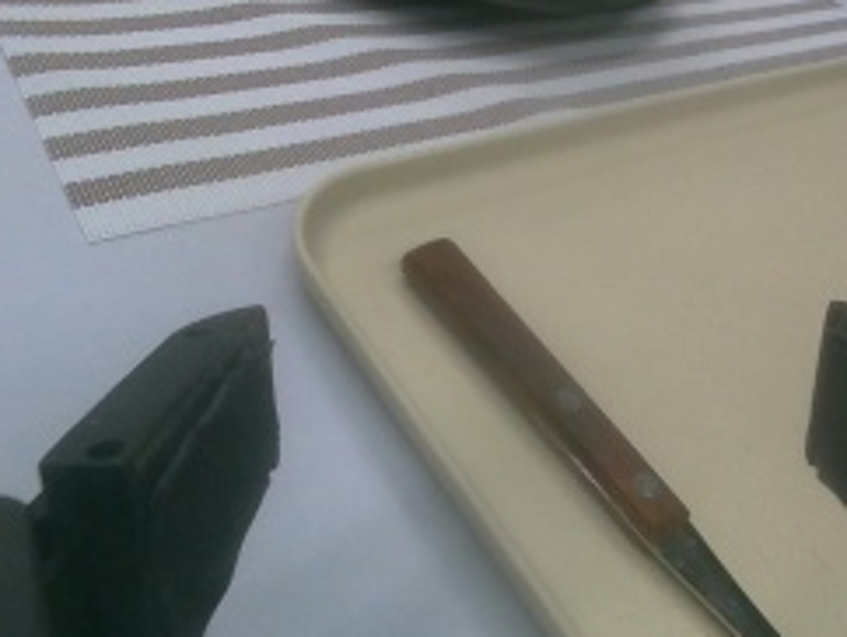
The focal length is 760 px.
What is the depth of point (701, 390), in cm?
20.6
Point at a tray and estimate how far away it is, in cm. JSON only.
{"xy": [673, 222], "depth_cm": 25.7}
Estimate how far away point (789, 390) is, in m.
0.214
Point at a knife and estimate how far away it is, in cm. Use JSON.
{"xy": [439, 271], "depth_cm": 20.3}
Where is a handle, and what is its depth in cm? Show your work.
Position in the image: (470, 309)
Endpoints: (421, 250), (671, 534)
Span in the image = √((671 - 421)² + (534 - 250)²) = 378 px
Physical span ≈ 9.5 cm
Depth = focal length · physical span / span in the image = 760 · 9.5 / 378 = 19.1 cm
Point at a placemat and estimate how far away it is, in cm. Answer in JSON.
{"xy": [229, 68], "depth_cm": 26.9}
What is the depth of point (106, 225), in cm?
20.4
